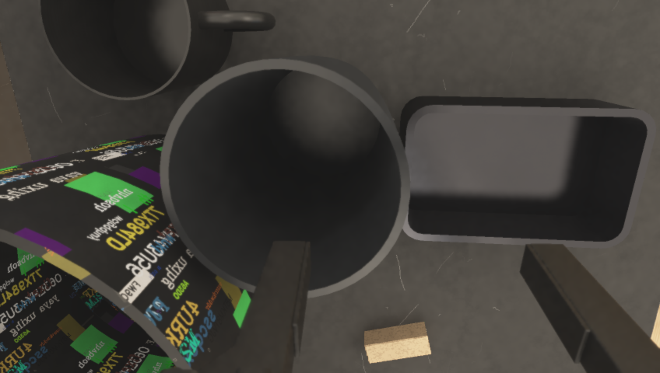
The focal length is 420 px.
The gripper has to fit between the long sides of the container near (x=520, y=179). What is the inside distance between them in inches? 3.3 in
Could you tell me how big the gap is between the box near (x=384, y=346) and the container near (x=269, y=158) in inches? 5.7 in
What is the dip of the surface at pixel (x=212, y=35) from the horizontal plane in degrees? 90°
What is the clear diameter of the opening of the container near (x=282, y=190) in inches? 3.7 in
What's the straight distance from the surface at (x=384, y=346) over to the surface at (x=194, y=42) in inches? 10.9 in
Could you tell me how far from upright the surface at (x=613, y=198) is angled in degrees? 0°
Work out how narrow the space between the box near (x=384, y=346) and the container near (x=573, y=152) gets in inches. 4.0 in
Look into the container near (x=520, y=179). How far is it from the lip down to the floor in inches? 1.8 in
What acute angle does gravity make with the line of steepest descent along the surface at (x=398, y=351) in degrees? 90°
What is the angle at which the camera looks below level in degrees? 71°
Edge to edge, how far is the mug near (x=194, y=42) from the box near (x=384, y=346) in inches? 9.9 in
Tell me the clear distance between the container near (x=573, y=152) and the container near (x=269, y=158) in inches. 0.4 in
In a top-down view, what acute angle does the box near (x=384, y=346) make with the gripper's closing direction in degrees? 14°
